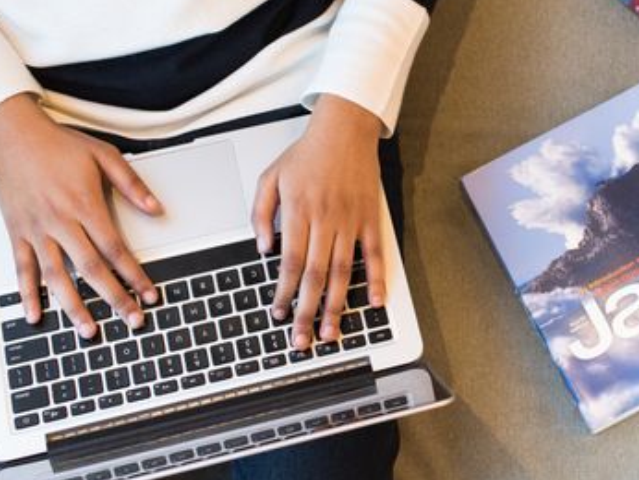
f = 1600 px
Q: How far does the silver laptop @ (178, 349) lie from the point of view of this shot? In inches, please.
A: About 45 in.
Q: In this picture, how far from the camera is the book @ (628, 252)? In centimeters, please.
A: About 128 cm.
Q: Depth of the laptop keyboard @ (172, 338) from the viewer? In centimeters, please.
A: About 116 cm.
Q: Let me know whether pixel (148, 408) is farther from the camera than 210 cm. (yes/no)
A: No.
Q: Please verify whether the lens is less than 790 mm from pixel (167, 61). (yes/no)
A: No.
